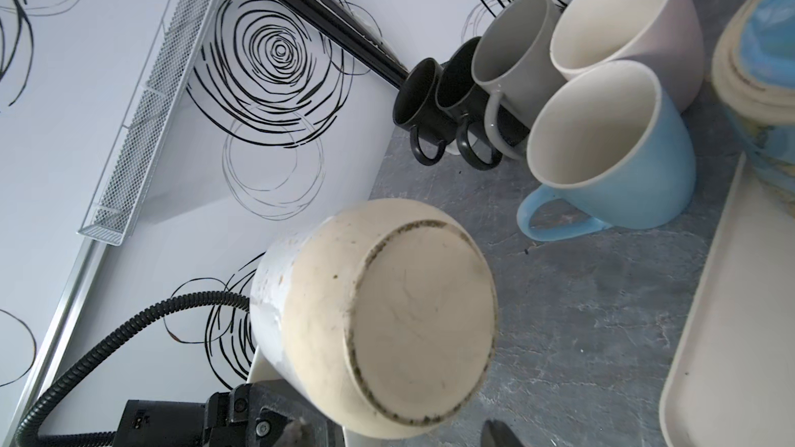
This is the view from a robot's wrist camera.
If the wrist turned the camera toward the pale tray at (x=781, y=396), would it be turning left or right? Right.
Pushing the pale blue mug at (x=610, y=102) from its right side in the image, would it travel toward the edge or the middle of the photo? The middle.
